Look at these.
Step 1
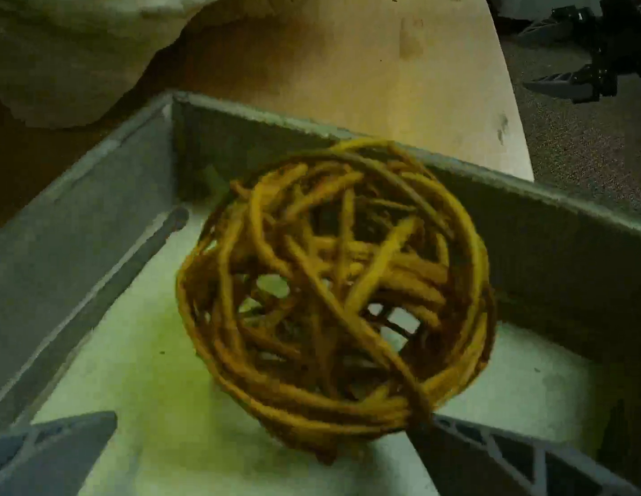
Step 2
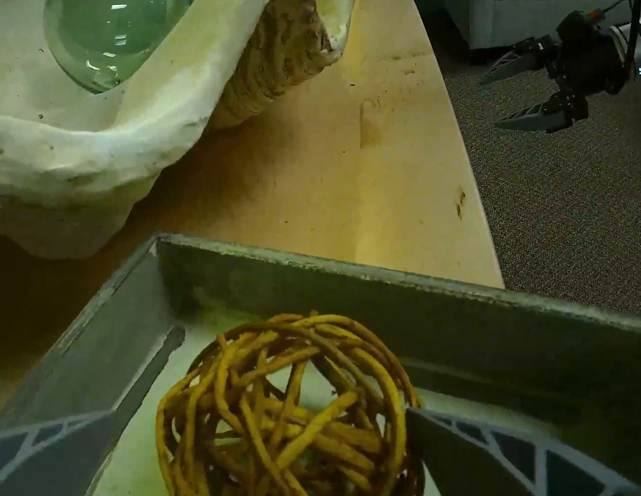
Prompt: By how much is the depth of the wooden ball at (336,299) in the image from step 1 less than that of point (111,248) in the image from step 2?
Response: 7 inches.

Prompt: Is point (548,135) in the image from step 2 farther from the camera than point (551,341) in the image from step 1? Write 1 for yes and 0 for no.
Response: 1

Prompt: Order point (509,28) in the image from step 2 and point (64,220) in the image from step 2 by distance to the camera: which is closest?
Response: Point (64,220) in the image from step 2.

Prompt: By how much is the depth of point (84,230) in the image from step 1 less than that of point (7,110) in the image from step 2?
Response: 5 inches.

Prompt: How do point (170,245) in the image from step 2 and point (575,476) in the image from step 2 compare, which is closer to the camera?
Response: Point (575,476) in the image from step 2.

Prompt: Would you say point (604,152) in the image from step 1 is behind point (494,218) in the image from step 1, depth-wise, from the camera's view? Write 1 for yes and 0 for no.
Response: 1

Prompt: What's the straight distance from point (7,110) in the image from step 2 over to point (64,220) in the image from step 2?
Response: 6 inches.

